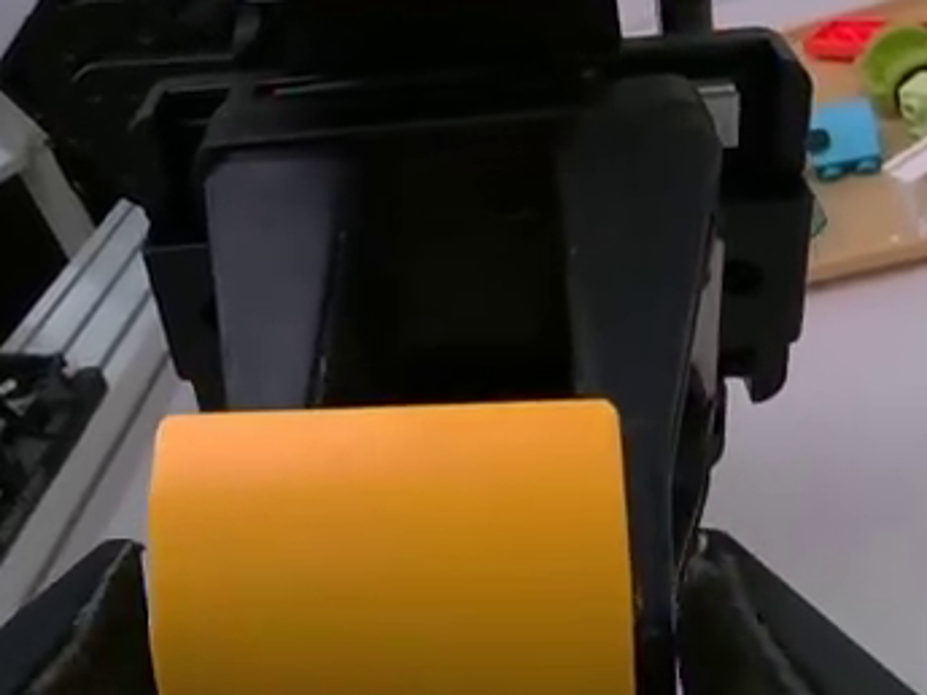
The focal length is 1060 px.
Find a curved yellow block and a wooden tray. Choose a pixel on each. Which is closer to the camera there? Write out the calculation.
Curved yellow block: pixel (392, 585), depth ≈ 7.8 cm
Wooden tray: pixel (866, 235), depth ≈ 46.6 cm
Compare the depths: 7.8 < 46.6
Answer: curved yellow block
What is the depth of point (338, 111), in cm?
15.2
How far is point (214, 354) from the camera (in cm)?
17.2
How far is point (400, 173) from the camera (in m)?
0.14
